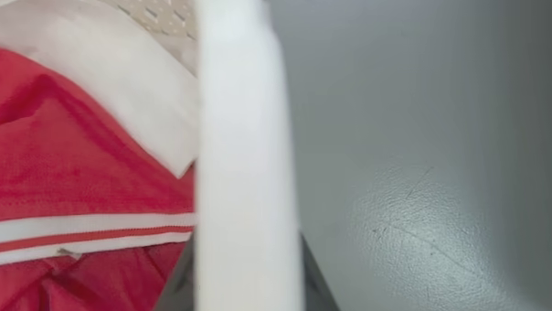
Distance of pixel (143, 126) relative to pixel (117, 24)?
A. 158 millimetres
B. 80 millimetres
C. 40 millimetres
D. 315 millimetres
C
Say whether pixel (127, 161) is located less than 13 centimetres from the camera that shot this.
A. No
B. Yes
A
